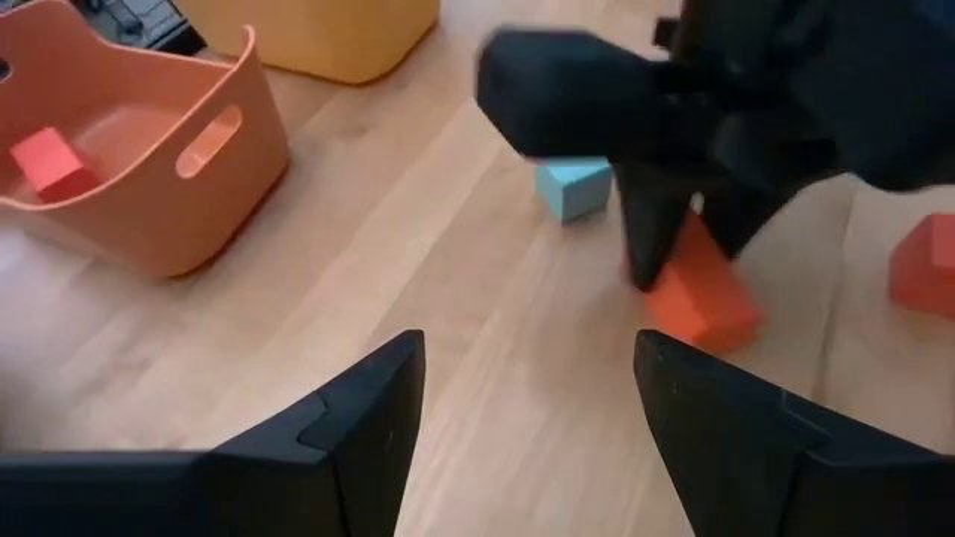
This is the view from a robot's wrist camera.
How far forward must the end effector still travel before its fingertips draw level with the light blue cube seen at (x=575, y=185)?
14.6 cm

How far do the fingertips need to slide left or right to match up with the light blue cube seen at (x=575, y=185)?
Right 3.6 cm

